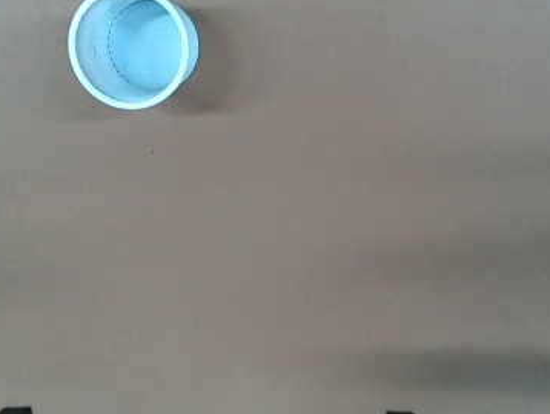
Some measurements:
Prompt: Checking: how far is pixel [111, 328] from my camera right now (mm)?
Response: 602 mm

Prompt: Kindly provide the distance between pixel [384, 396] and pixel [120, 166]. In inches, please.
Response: 14.1 in

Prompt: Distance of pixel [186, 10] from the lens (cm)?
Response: 51.6 cm

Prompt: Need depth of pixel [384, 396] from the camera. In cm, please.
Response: 62.4 cm

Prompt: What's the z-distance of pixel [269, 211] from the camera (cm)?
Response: 56.8 cm

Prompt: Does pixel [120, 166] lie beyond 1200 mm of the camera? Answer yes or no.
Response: no

